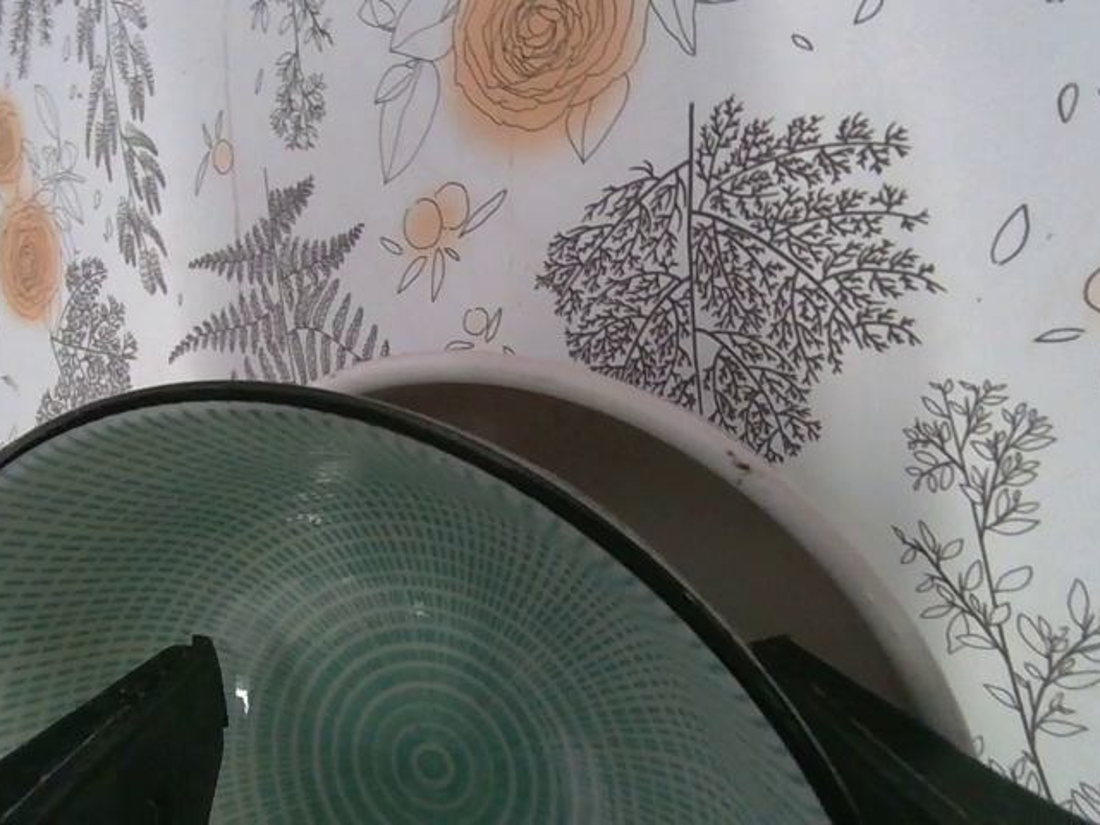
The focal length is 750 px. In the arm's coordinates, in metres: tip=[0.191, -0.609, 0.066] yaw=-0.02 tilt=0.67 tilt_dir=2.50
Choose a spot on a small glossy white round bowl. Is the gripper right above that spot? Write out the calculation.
Small glossy white round bowl: pixel (767, 559)
Where the gripper would land: (534, 641)
Offset right in the picture ≈ 0.025 m
Offset up in the picture ≈ 0.007 m
Picture right, in the arm's axes = (cos(yaw), sin(yaw)) = (cos(-0.02), sin(-0.02)) = (1.000, -0.020)
Picture up, in the arm's axes = (-sin(yaw), cos(yaw)) = (0.020, 1.000)
Move = offset right · picture right + offset up · picture up = 0.025 · (1.000, -0.020) + 0.007 · (0.020, 1.000) = (0.025, 0.007) m
New position = tip + move = (0.191, -0.609) + (0.025, 0.007) = (0.216, -0.602) m
Distance to move = √(0.025² + 0.007²) = 0.026 m
Lined up (within 0.02 m)? 0.026 ≥ 0.02, so no
